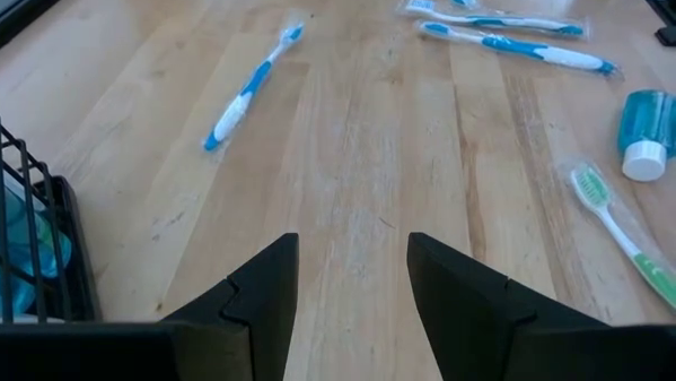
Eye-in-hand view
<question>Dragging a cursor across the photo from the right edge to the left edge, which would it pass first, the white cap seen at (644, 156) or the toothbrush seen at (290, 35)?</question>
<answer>the white cap</answer>
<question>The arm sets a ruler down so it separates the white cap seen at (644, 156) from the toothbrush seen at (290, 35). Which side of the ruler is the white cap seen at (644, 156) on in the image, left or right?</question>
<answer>right</answer>
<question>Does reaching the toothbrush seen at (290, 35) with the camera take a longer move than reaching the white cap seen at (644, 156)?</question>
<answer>yes</answer>
